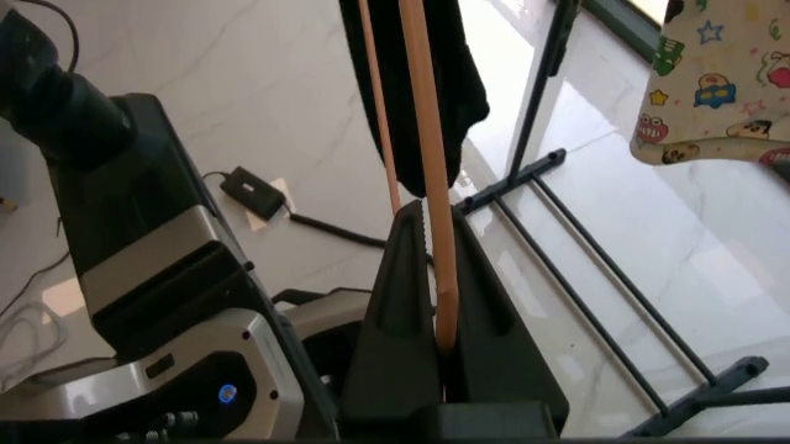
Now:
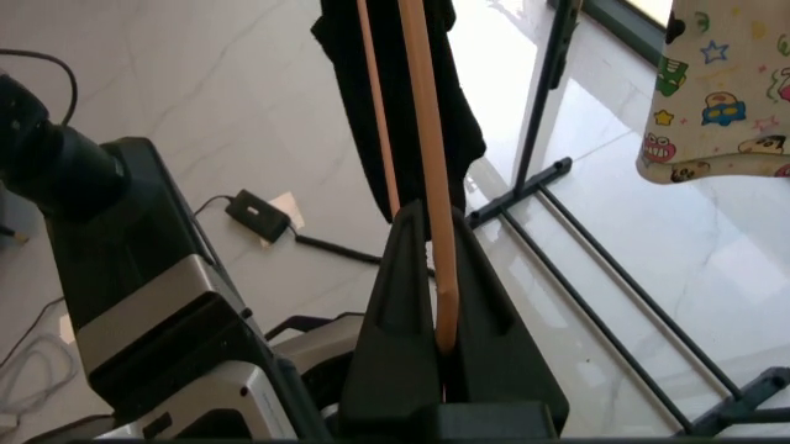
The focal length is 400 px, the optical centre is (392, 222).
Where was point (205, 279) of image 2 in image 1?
[210, 229]
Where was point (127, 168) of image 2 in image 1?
[134, 121]
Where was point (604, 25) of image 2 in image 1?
[602, 21]
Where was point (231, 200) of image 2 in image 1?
[226, 176]
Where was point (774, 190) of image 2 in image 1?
[756, 185]
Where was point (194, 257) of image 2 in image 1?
[199, 207]
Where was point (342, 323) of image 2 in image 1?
[336, 298]
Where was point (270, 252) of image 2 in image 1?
[265, 229]
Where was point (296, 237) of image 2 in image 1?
[291, 215]
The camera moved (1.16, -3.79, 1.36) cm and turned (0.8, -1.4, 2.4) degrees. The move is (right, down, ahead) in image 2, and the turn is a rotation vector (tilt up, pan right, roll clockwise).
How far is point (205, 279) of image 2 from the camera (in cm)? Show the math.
In image 1: (210, 229)
Lens distortion: small
Without the rotation = (210, 229) rotated by (-0.8, 1.4, -2.4) degrees = (222, 242)
Shift in y = 242 − 279 = -37 px
Pixels from centre = 242 − 222 = 20 px
Depth = (focal length × move down − pixels from centre × move ahead) / shift = (400 × (-3.79) − 20 × 1.36) / (-37) = (-1516 − 27.2) / (-37) = -1543.2 / (-37) = 41.7 cm
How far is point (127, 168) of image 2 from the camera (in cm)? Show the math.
In image 1: (134, 121)
Lens distortion: small
Without the rotation = (134, 121) rotated by (-0.8, 1.4, -2.4) degrees = (145, 139)
Shift in y = 139 − 168 = -29 px
Pixels from centre = 139 − 222 = -83 px
Depth = (focal length × move down − pixels from centre × move ahead) / shift = (400 × (-3.79) − (-83) × 1.36) / (-29) = (-1516 − (-112.88)) / (-29) = -1403.12 / (-29) = 48.4 cm
